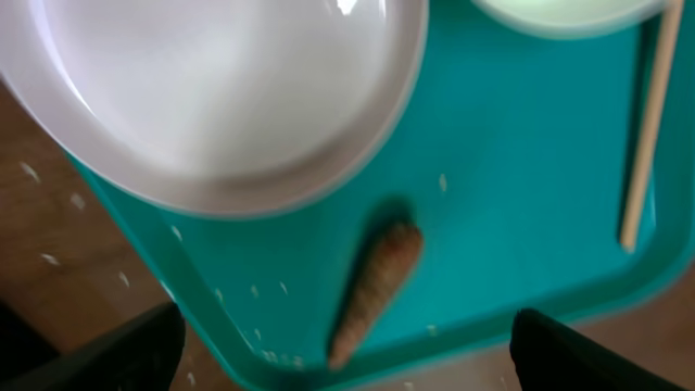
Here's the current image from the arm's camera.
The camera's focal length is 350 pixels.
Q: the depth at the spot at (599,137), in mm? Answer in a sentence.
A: The spot at (599,137) sits about 190 millimetres away.
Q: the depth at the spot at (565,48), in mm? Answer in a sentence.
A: The spot at (565,48) sits about 172 millimetres away.
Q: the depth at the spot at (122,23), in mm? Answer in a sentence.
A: The spot at (122,23) sits about 155 millimetres away.
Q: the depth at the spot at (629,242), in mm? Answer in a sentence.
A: The spot at (629,242) sits about 216 millimetres away.
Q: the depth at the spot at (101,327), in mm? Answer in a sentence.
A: The spot at (101,327) sits about 238 millimetres away.
